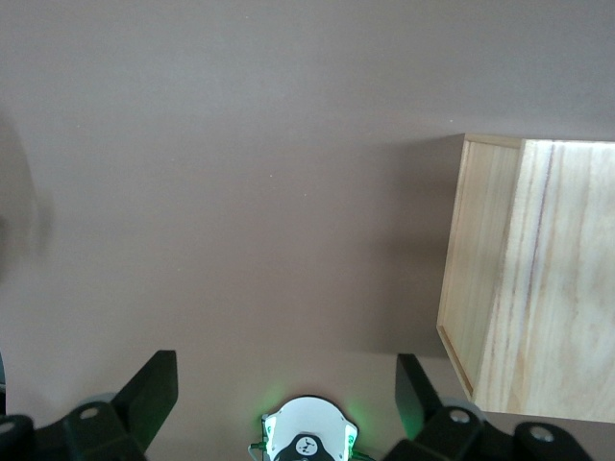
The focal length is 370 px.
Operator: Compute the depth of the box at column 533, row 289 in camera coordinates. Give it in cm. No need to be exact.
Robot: 43 cm
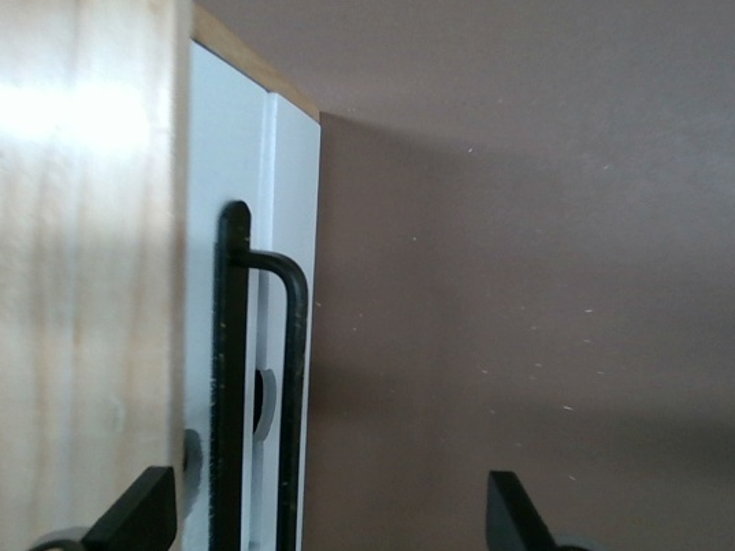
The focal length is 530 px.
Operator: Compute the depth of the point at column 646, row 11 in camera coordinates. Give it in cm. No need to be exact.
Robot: 34 cm
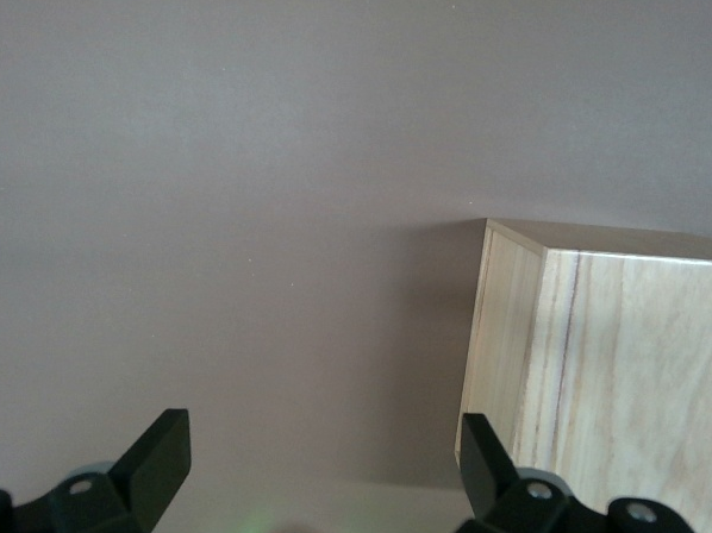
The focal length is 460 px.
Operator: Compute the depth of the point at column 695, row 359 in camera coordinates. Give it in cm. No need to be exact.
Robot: 41 cm
